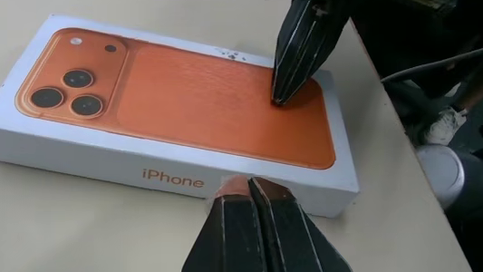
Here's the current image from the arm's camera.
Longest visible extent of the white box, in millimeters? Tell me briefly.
close to 177mm
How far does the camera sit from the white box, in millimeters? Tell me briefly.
Maybe 162mm.
